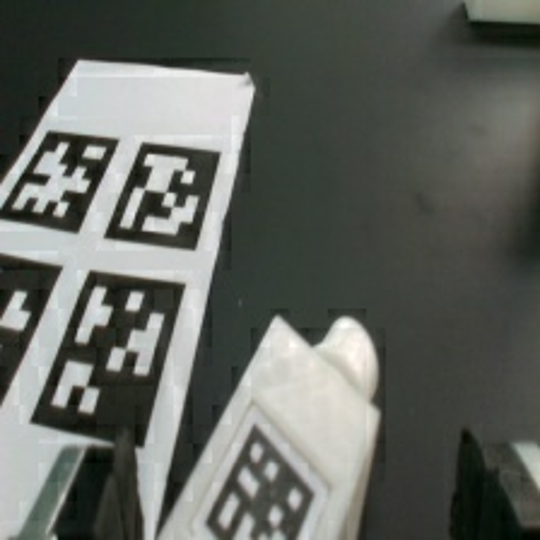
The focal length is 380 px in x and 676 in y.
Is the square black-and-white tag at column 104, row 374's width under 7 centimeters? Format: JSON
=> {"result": true}
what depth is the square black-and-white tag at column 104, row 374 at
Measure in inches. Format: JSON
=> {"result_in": 6.2}
